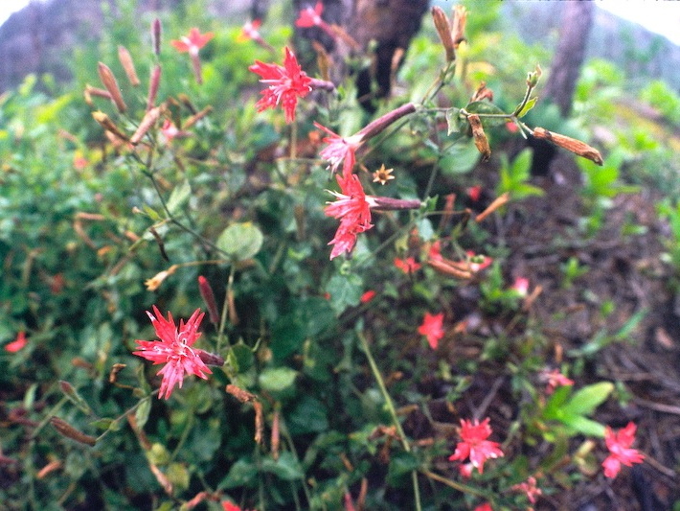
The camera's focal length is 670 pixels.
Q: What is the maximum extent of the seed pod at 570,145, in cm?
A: Approximately 2.6 cm.
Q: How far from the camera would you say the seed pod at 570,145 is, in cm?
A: 23.5 cm.
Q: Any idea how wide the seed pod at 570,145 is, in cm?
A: Something like 0.4 cm.
